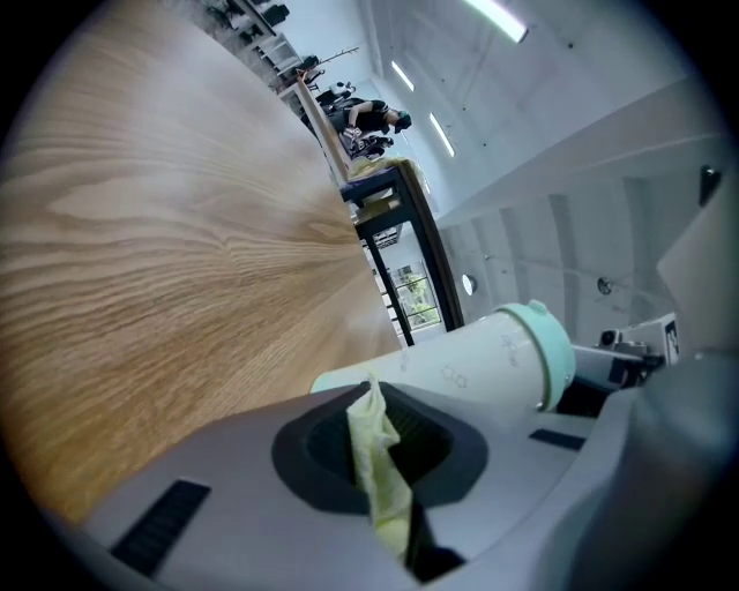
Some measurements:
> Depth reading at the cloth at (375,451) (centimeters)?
roughly 7.5 centimeters
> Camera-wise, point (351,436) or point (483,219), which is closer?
point (351,436)
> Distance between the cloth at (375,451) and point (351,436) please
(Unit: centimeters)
roughly 1.6 centimeters
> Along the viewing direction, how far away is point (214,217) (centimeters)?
roughly 9.0 centimeters
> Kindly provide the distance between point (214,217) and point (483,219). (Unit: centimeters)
roughly 507.2 centimeters
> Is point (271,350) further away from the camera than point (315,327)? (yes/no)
no
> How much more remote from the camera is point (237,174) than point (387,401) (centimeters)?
roughly 2.6 centimeters
